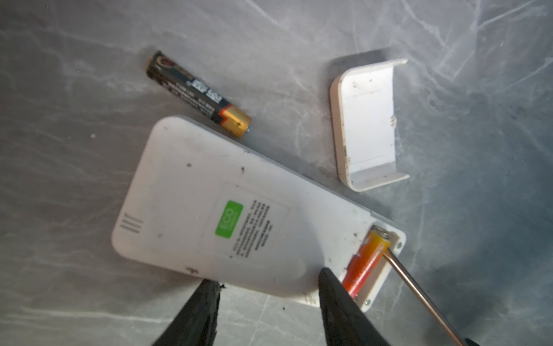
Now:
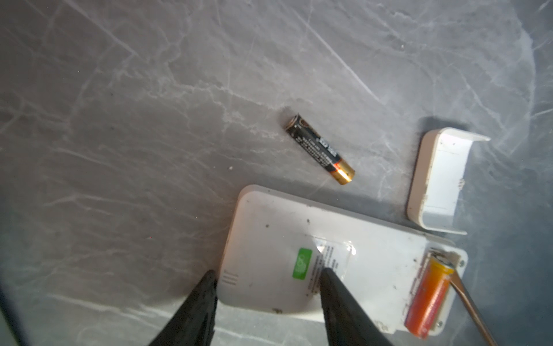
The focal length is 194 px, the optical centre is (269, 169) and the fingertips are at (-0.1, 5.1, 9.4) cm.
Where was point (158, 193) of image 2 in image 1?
[2, 179]
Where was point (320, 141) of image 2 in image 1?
[194, 84]
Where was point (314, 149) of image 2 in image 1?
[187, 96]
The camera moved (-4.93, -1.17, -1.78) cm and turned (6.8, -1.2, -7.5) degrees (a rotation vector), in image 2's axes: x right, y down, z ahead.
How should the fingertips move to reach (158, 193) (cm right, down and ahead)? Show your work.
Match in image 1: (2, 179)
Lens distortion: small
Corrected for the turn = (2, 179) rotated by (-6.8, 1.2, 7.5) degrees = (12, 168)
Disparity in x = 12 - 158 = -146 px
Pixels from centre = 12 - 269 = -257 px
Depth = (focal length × move right - pixels from centre × move ahead) / disparity = (194 × (-4.93) - (-257) × (-1.78)) / (-146) = (-956.42 - 457.46) / (-146) = -1413.88 / (-146) = 9.7 cm
Right of the camera = (x - centre x) × depth / focal length = (158 - 269) × 9.7 / 194 = -5.5 cm
Down from the camera = (y - centre y) × depth / focal length = (193 - 169) × 9.7 / 194 = 1.2 cm
Offset = (right, down, depth) - fingertips = (-5.5, 1.2, 9.7) - (-0.1, 5.1, 9.4) = (-5.4, -3.9, 0.3) cm
If I closed now, would that point be between the fingertips? no
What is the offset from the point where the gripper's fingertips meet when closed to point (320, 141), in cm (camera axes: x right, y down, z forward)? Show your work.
Match in image 1: (194, 84)
Lens distortion: small
Corrected for the turn = (194, 84) rotated by (-6.8, 1.2, 7.5) degrees = (212, 102)
Disparity in x = 212 - 320 = -108 px
Pixels from centre = 212 - 269 = -57 px
Depth = (focal length × move right - pixels from centre × move ahead) / disparity = (194 × (-4.93) - (-57) × (-1.78)) / (-108) = (-956.42 - 101.46) / (-108) = -1057.88 / (-108) = 9.8 cm
Right of the camera = (x - centre x) × depth / focal length = (320 - 269) × 9.8 / 194 = 2.6 cm
Down from the camera = (y - centre y) × depth / focal length = (141 - 169) × 9.8 / 194 = -1.4 cm
Offset = (right, down, depth) - fingertips = (2.6, -1.4, 9.8) - (-0.1, 5.1, 9.4) = (2.7, -6.5, 0.4) cm
If I closed now, would that point be between the fingertips? no
